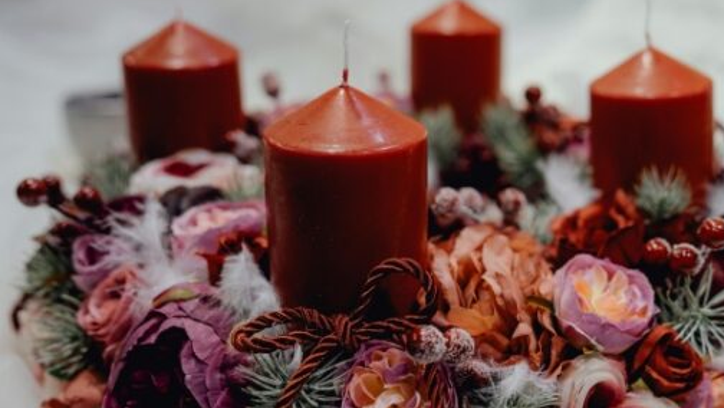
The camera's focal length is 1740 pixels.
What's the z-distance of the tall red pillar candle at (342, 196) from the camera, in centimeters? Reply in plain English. The camera is separated from the tall red pillar candle at (342, 196) by 74 centimeters.
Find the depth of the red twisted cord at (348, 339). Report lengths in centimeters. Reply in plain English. Relative to the camera, the red twisted cord at (348, 339) sits at a depth of 74 centimeters.
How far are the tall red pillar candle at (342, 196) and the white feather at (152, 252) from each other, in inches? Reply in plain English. The straight-line distance between the tall red pillar candle at (342, 196) and the white feather at (152, 252) is 5 inches.
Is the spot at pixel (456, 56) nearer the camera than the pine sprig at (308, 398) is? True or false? false
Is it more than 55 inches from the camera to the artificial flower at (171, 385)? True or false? false
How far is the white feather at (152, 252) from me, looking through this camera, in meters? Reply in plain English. The camera sees the white feather at (152, 252) at a depth of 0.83 meters.
